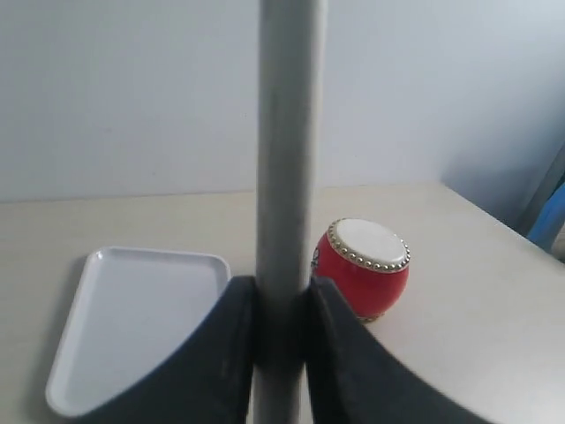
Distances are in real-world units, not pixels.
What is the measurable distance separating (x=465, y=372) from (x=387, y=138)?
0.534 m

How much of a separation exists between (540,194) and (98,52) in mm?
1334

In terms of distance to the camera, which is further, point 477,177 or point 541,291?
point 477,177

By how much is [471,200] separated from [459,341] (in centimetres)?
76.0

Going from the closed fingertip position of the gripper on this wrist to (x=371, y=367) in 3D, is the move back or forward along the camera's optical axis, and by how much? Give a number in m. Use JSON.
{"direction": "back", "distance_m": 0.044}

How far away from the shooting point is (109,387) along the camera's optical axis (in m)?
0.444

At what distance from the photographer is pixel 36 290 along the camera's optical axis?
53.5 cm

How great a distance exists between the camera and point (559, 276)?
87.2cm

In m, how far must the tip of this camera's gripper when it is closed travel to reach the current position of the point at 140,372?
0.412

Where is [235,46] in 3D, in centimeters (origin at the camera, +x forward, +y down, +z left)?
(68.8, -23.0, 7.2)

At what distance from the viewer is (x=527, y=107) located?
1.171m

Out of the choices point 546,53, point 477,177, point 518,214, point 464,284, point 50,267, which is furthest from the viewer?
point 518,214

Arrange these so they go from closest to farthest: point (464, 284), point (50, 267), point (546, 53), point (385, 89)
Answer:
point (50, 267) → point (464, 284) → point (385, 89) → point (546, 53)

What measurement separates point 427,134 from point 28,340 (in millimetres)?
884

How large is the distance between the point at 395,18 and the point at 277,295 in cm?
81.4

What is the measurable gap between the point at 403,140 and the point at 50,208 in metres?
0.730

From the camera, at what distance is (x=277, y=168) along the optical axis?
0.297 ft

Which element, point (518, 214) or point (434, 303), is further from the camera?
point (518, 214)

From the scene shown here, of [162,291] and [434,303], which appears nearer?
[162,291]

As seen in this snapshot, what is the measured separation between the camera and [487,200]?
135.5 cm

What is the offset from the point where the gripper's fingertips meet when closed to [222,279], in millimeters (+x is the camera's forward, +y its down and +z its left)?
(504, 93, 85)

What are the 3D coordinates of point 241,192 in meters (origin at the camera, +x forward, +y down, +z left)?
(0.872, 0.000, 0.079)

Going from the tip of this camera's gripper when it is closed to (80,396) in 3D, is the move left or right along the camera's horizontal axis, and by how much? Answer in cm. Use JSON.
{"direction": "left", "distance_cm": 19.7}

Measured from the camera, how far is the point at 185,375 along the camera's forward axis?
7.1 centimetres

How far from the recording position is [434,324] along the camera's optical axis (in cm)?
65.4

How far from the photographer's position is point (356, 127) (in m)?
0.915

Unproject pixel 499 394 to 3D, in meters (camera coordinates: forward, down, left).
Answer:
(0.560, 0.258, -0.279)
